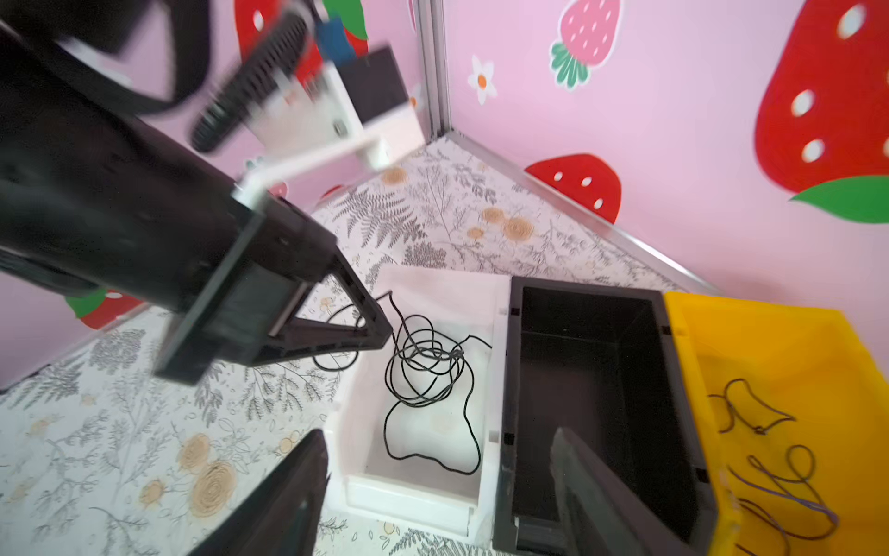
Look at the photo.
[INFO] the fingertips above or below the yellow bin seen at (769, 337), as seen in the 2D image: below
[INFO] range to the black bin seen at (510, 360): 9.1 inches
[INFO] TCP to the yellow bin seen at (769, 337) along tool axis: 5.3 inches
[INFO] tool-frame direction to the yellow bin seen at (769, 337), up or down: down
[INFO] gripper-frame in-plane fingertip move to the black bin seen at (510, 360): right: 2.2 inches, down: 2.9 inches
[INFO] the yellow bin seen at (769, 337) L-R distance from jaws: right: 10.4 inches
